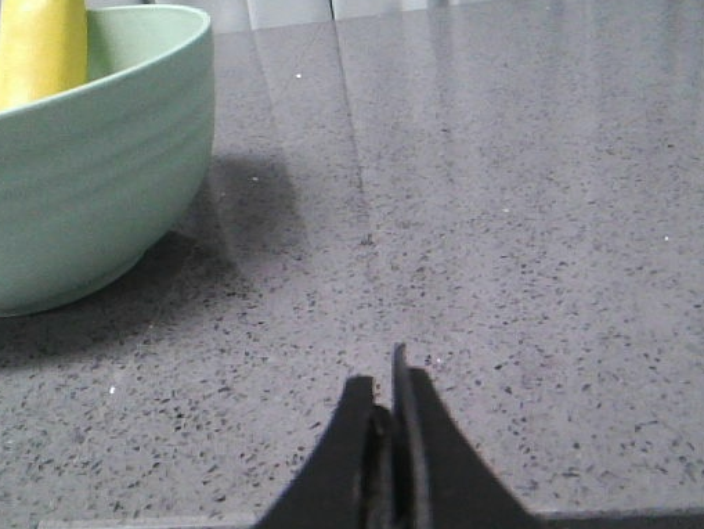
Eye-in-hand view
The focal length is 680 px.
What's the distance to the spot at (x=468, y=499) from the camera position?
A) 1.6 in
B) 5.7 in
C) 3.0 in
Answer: C
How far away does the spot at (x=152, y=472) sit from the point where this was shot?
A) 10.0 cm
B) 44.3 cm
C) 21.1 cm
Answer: C
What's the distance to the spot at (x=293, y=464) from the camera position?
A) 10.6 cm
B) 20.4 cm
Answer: B
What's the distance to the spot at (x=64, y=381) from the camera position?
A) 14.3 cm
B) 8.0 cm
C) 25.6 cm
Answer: C
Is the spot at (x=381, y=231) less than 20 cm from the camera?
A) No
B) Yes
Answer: A
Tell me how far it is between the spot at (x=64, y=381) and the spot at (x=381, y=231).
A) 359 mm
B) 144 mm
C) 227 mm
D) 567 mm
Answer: B
